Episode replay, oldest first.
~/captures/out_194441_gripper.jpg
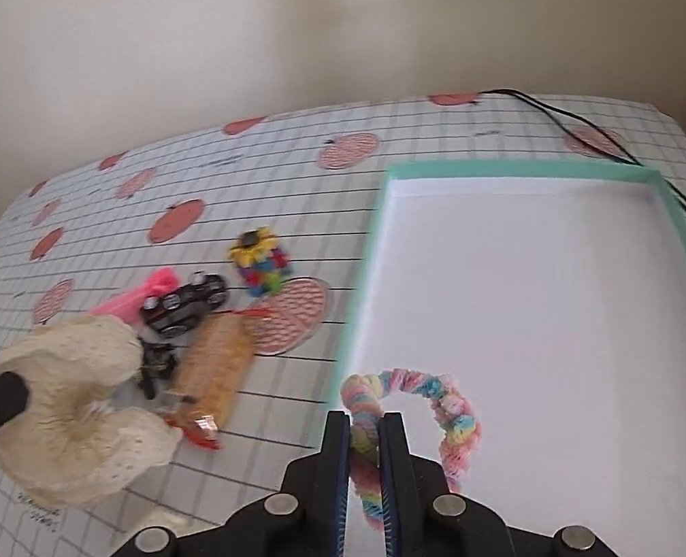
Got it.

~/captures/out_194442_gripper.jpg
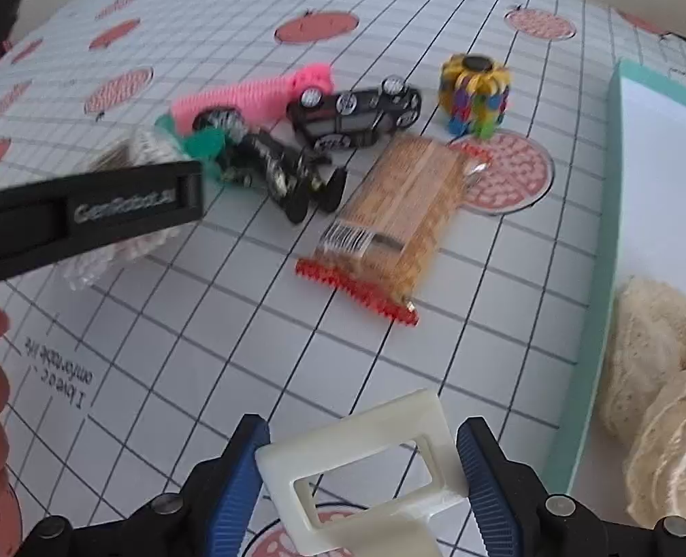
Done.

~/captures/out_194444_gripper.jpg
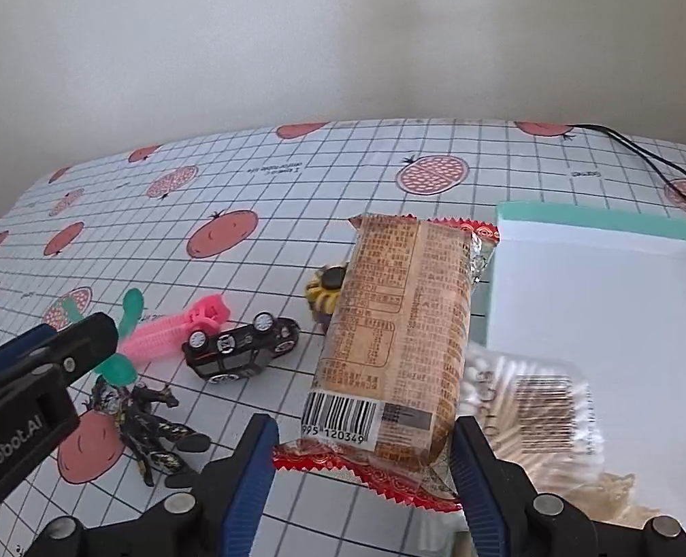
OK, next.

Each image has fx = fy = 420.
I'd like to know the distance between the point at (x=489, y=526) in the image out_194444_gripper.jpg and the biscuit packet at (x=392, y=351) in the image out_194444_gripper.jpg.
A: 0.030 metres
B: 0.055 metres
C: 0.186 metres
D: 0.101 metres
B
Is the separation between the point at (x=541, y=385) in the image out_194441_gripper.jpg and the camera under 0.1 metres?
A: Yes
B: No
B
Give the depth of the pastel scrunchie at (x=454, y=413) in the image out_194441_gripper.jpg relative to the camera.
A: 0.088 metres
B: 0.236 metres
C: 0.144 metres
C
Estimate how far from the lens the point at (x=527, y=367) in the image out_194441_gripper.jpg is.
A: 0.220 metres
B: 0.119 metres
A
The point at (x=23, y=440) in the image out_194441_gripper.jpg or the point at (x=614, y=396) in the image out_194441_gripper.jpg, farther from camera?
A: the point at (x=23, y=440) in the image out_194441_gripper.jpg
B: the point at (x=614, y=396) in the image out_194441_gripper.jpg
B
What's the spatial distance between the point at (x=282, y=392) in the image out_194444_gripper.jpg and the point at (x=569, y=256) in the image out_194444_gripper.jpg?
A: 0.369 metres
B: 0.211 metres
B
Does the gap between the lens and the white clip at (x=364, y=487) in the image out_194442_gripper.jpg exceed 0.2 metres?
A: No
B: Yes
A
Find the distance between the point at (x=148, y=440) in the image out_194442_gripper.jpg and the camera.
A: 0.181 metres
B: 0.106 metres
A
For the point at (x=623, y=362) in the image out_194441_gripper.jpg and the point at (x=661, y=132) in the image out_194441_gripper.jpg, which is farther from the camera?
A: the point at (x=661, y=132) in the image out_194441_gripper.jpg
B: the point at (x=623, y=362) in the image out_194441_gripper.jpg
A
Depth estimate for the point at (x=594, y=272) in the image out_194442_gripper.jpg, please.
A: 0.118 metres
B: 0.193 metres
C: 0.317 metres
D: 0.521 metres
B
